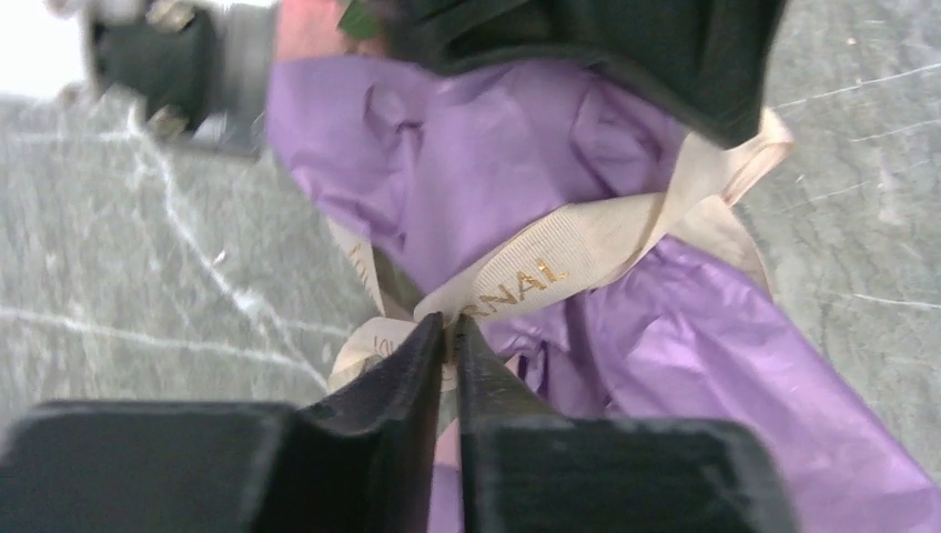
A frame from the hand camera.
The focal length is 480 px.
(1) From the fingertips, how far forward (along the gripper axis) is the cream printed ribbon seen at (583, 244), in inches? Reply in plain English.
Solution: The gripper's remaining advance to be level with the cream printed ribbon seen at (583, 244) is 0.5 inches.
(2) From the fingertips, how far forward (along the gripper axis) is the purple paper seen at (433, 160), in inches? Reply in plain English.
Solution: The gripper's remaining advance to be level with the purple paper seen at (433, 160) is 1.7 inches.
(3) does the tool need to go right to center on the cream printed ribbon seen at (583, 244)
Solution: Yes.
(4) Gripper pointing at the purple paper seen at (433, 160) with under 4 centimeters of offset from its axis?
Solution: Yes.
